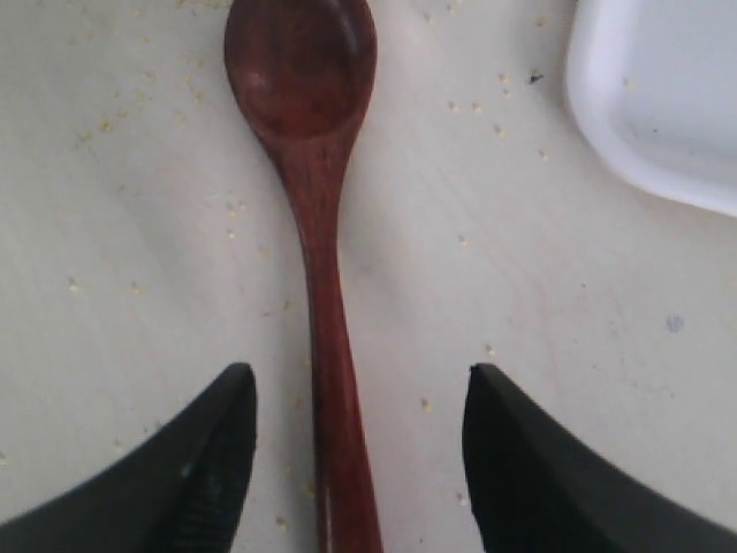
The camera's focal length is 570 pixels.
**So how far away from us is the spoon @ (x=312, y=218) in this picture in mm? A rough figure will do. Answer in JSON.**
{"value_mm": 148}

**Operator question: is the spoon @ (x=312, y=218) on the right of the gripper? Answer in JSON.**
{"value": false}

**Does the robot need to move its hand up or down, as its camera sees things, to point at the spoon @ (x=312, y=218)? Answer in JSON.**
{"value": "up"}

